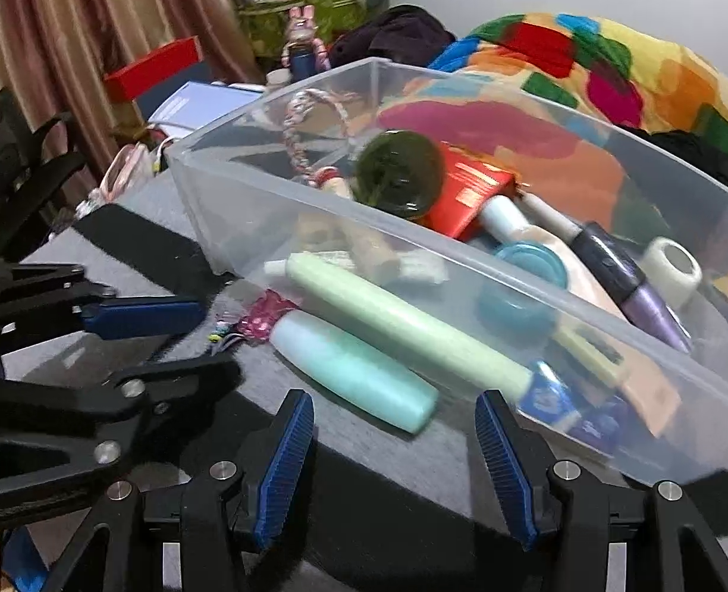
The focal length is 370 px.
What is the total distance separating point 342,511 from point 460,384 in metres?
0.062

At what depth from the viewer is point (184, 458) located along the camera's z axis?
124 millimetres

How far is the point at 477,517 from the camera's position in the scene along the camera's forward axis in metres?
0.107

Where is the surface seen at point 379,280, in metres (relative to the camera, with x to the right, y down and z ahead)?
(0.005, -0.005, 0.115)

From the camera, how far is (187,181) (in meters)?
0.141

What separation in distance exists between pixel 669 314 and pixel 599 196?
8.9 centimetres

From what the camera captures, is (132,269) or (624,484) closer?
(624,484)

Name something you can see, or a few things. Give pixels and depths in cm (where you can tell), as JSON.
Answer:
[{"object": "mint bottle", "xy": [352, 369], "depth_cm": 13.3}, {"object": "blue tape ring", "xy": [523, 277]}, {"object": "red box", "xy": [472, 193], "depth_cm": 18.9}, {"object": "white tape roll", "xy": [671, 265], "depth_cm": 14.7}, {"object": "patchwork bed", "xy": [665, 74]}]

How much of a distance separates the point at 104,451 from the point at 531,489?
11.1 cm

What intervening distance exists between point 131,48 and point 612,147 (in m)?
1.859

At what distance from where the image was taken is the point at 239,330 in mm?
164

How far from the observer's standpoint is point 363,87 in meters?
0.220

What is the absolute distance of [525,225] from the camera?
0.577 feet

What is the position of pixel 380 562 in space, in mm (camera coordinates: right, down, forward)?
(4, 88, 99)

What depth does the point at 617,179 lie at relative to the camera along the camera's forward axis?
17.3 cm

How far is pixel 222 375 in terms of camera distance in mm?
140

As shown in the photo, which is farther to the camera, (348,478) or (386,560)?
(348,478)

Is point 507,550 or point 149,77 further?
point 149,77
